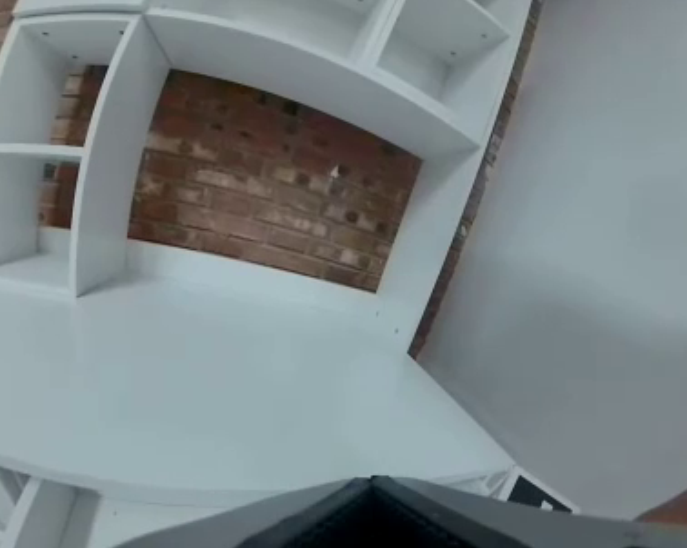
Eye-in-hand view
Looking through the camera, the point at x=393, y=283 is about 30.2 inches away.
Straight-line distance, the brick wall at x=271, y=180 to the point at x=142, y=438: 27.6 inches.
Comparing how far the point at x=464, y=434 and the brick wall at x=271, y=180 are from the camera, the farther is the brick wall at x=271, y=180.
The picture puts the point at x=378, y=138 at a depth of 32.4 inches.
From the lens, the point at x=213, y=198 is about 28.8 inches away.
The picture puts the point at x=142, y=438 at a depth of 7.7 inches.
